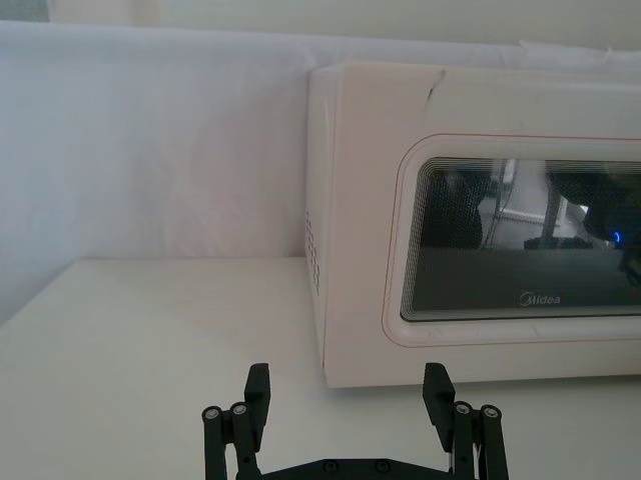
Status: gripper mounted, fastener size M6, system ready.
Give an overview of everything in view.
A white Midea appliance that looks like a microwave, with a dark window, stands on the right side of a white surface. White fabric or sheeting hangs behind it, and the surface to the left is empty. Two black gripper fingers show at the bottom of the picture.
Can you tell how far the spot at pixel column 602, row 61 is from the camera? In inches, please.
20.5 inches.
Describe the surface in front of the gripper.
It is a plain, smooth white surface, like a tabletop.
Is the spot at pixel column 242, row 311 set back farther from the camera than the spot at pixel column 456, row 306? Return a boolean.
True
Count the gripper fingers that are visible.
There are two gripper fingers visible.
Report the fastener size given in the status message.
The fastener size is M6.
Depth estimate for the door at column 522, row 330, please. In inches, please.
12.2 inches.
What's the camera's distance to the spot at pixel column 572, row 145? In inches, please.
10.1 inches.
